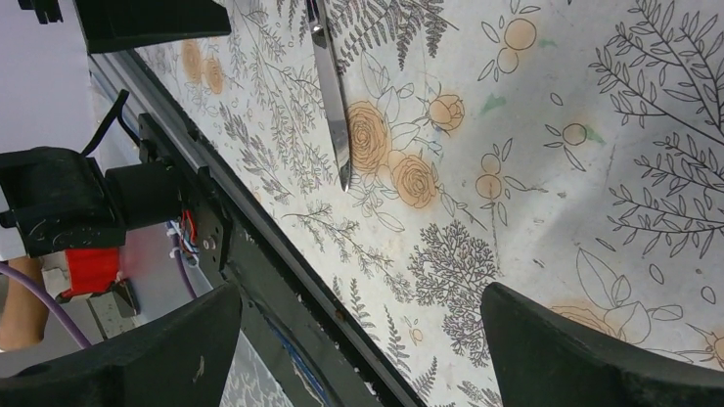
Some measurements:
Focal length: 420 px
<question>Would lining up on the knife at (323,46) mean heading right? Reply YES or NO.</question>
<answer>NO</answer>
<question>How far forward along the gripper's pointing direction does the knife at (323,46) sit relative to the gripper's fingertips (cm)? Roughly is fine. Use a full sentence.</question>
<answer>The forward distance from the fingertips along the approach axis to the knife at (323,46) is 15 centimeters.</answer>
